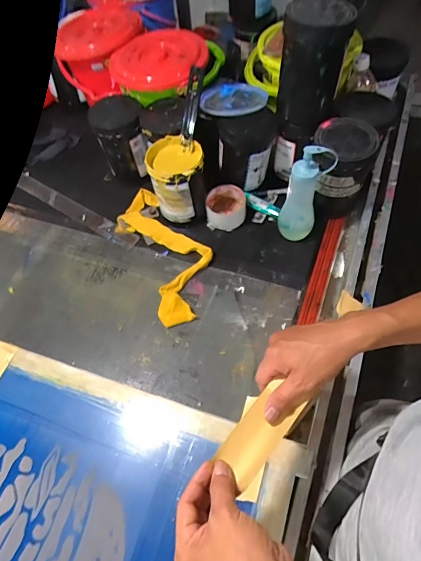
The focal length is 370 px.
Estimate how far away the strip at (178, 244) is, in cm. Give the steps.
Opposite edges: (136, 194), (196, 316)
True span ~ 27.6 cm
Span in the image = sqrt((196 - 136)**2 + (316 - 194)**2) = 136 px
Depth = focal length * true span / span in the image = 370 * 27.6 / 136 = 75.1 cm
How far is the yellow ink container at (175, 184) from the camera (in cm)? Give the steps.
Opposite edges: (176, 135), (176, 224)
True span ~ 17.8 cm
Span in the image = 224 - 135 = 89 px
Depth = focal length * true span / span in the image = 370 * 17.8 / 89 = 74.0 cm
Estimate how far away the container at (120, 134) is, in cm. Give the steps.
Opposite edges: (114, 95), (128, 183)
True span ~ 19.6 cm
Span in the image = sqrt((128 - 114)**2 + (183 - 95)**2) = 89 px
Depth = focal length * true span / span in the image = 370 * 19.6 / 89 = 81.5 cm
